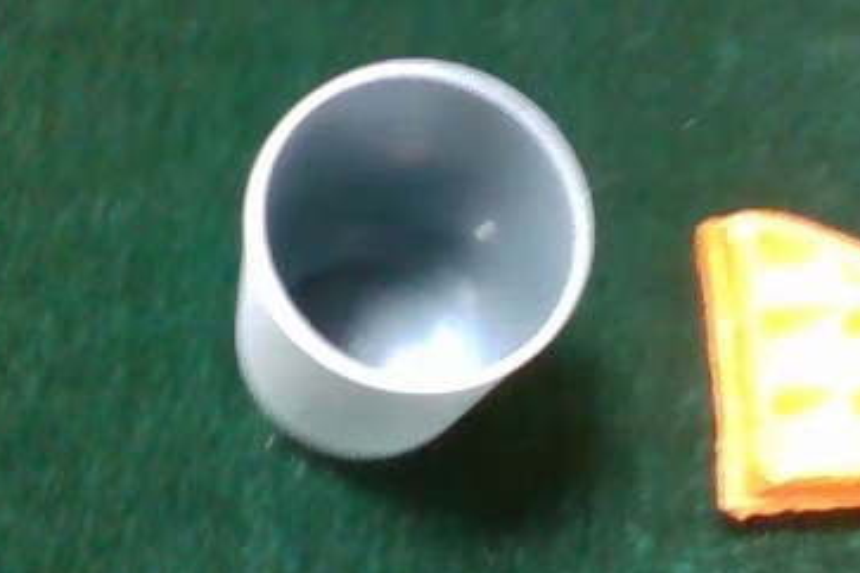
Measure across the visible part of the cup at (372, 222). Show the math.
True span ≈ 6.9 cm
Edges: (285, 116), (501, 380)
Span in the image = √((501 - 285)² + (380 - 116)²) = 341 px
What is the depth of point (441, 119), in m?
0.318
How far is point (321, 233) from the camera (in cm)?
37.1
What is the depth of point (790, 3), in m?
0.451
